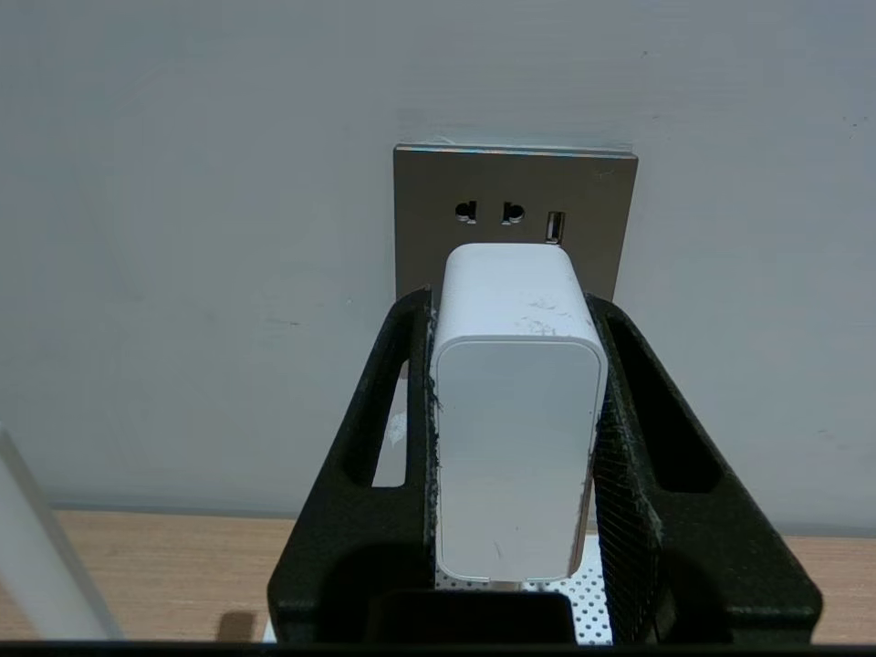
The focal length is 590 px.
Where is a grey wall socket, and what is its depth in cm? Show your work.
Pixel: (516, 195)
Opposite edges: (393, 219), (627, 223)
Size in the image = √((627 - 393)² + (223 - 219)²) = 234 px
Actual size ≈ 8.1 cm
Distance from the camera = focal length · actual size / size in the image = 590 · 8.1 / 234 = 20.4 cm
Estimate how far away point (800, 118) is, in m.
0.199
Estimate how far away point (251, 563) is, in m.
0.265
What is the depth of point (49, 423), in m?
0.248
